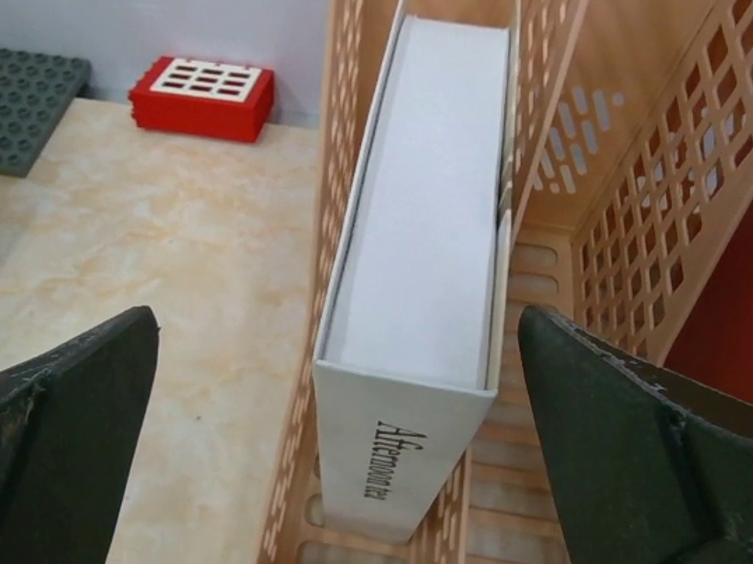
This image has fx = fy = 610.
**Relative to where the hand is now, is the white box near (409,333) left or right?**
My answer: right.

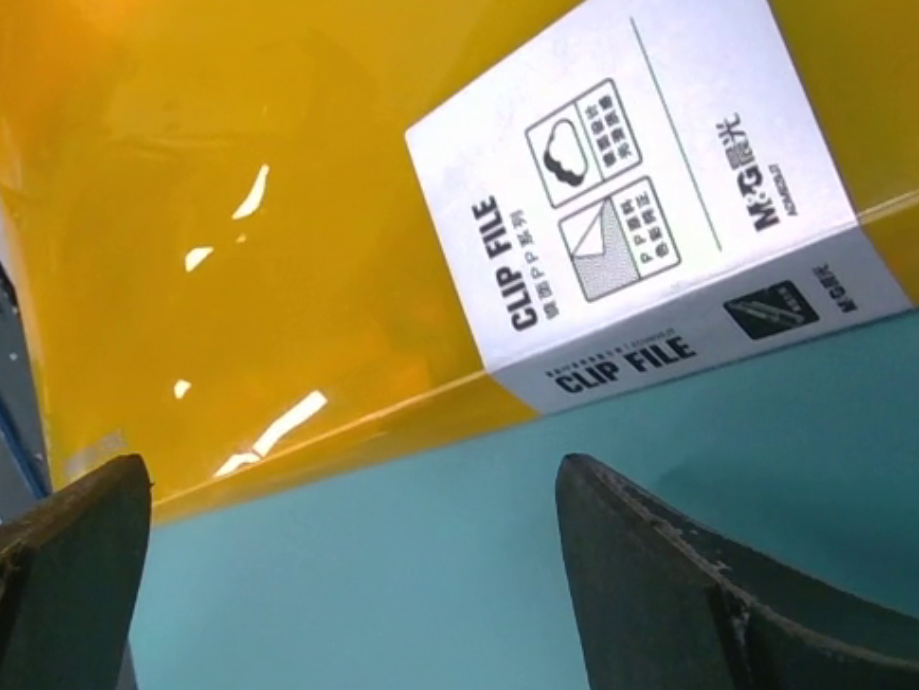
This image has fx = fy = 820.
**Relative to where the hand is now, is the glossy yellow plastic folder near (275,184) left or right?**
My answer: left.

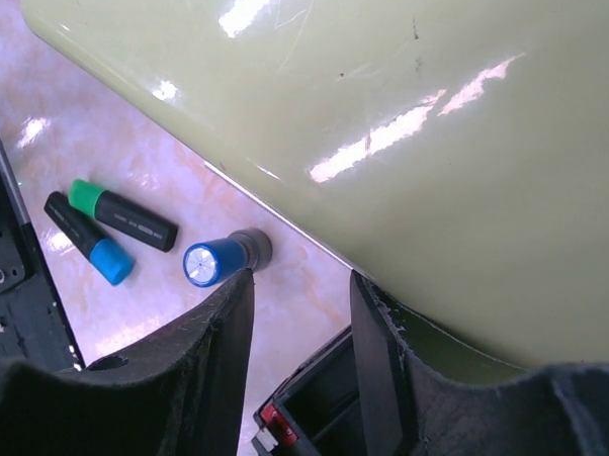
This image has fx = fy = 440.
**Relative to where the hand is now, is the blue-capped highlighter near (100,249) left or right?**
My answer: left.

